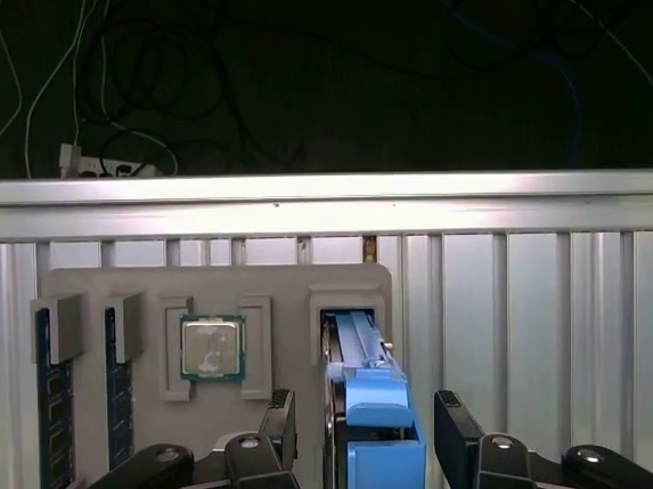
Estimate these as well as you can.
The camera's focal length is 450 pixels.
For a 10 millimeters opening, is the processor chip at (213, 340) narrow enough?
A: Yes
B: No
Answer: B
